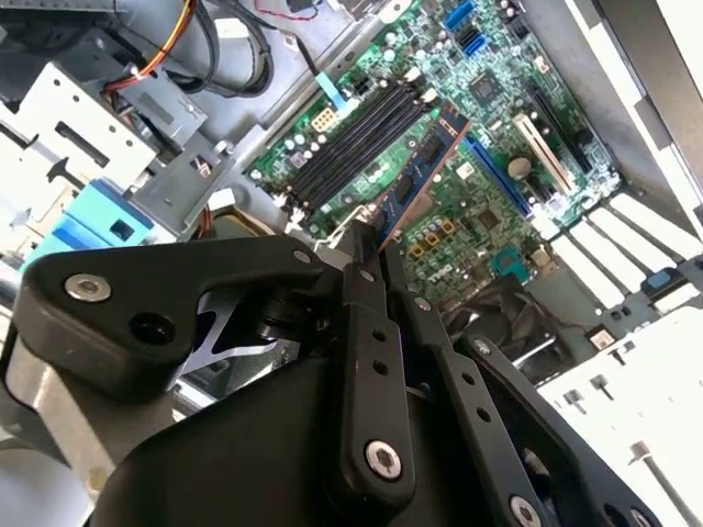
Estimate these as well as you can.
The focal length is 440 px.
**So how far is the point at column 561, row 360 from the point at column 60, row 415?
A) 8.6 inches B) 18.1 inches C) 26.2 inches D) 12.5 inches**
D) 12.5 inches

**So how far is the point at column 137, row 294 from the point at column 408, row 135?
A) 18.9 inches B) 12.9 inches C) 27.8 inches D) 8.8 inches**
B) 12.9 inches

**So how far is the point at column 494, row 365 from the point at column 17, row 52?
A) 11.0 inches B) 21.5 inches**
A) 11.0 inches

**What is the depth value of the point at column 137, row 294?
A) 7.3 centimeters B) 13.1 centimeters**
A) 7.3 centimeters

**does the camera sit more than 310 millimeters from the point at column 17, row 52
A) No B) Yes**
A) No

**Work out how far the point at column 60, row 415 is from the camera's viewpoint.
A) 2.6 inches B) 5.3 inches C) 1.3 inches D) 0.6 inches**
A) 2.6 inches

